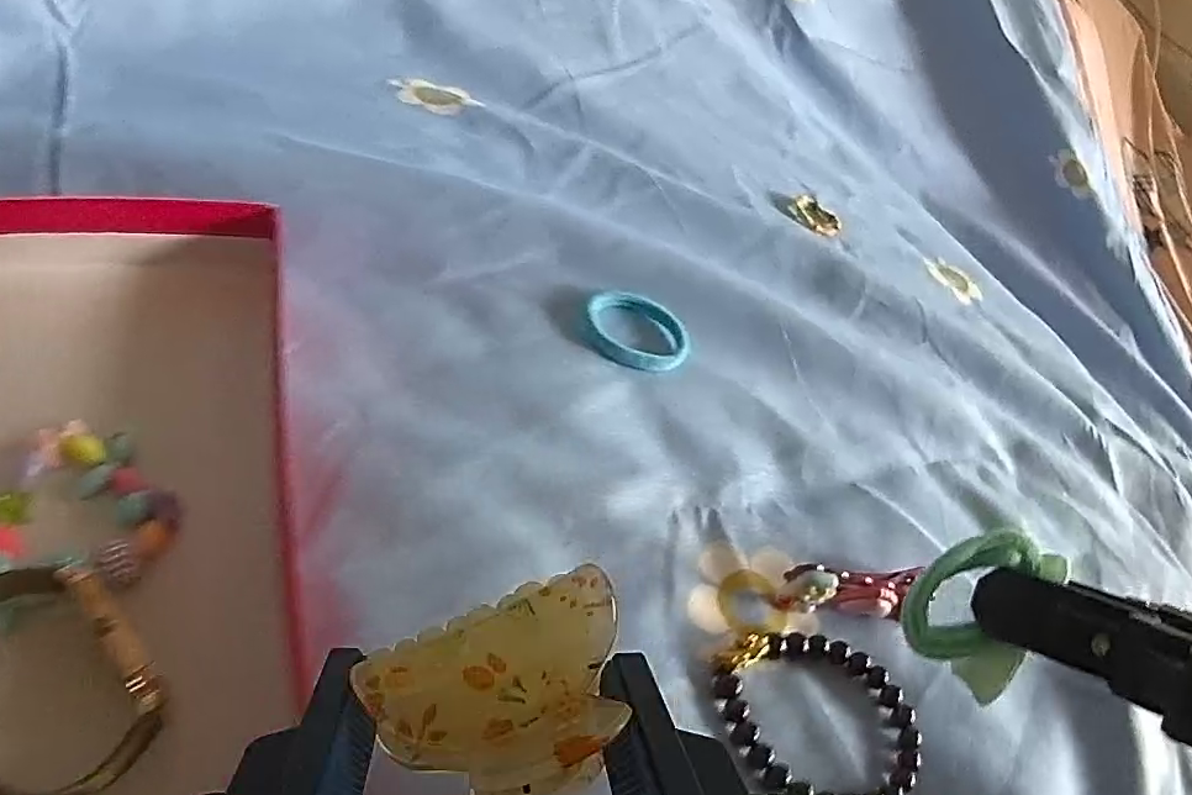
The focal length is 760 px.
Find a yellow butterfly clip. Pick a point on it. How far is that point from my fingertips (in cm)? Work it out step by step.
Where the fingertips would meet: pixel (484, 679), depth ≈ 13.1 cm
Yellow butterfly clip: pixel (490, 695), depth ≈ 10.3 cm
Forward = object depth − fingertip depth = 10.3 − 13.1 = -2.8 cm
Right of the fingertips ≈ 0.1 cm
Down from the fingertips ≈ -0.5 cm
Straight-line distance = √(forward² + right² + down²) = √((-2.8)² + 0.1² + (-0.5)²) = 2.8 cm
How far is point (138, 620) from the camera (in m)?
0.174
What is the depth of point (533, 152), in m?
0.347
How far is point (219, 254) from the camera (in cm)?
25.8
